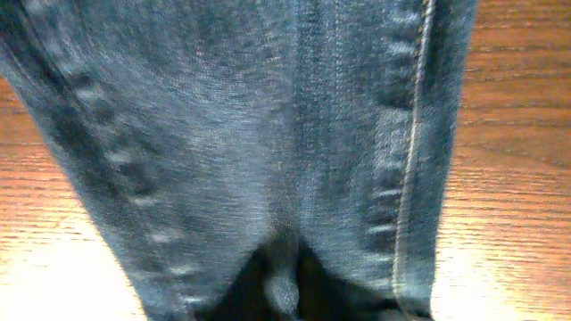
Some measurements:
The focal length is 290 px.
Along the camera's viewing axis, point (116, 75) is 87mm out.
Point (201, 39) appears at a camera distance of 86mm.
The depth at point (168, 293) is 102mm.
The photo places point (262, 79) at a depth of 88mm.
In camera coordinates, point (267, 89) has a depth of 89mm.
